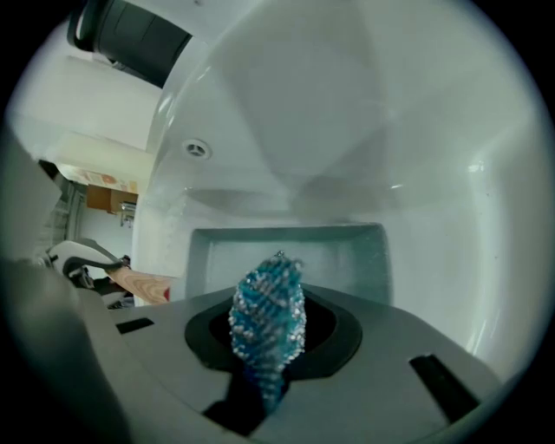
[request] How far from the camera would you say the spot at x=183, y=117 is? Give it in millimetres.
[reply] 65 millimetres.
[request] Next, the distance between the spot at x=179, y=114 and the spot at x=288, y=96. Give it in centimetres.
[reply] 7.4 centimetres.
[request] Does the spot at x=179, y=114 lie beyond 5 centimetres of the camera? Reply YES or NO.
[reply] YES.
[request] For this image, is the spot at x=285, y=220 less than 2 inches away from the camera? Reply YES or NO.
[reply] NO.
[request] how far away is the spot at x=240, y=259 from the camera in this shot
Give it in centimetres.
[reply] 14.4 centimetres.
